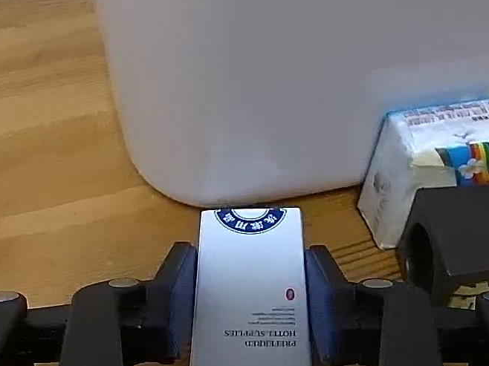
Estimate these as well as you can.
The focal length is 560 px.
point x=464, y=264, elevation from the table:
3.2 centimeters
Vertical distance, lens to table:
14.7 centimeters
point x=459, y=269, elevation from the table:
3.2 centimeters
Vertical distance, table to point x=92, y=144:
0.0 centimeters
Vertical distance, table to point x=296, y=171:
2.6 centimeters
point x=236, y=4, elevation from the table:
8.8 centimeters
